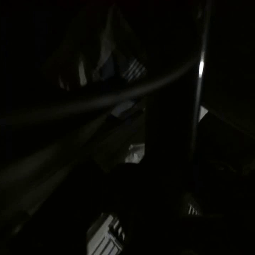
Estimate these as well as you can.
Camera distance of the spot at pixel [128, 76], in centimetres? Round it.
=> Around 70 cm.
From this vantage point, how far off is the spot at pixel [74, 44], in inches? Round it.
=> Around 27 in.
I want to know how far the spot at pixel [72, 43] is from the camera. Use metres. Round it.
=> Around 0.68 m.
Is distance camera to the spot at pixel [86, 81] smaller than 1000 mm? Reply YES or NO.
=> YES.
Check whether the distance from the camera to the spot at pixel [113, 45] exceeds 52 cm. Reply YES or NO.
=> YES.
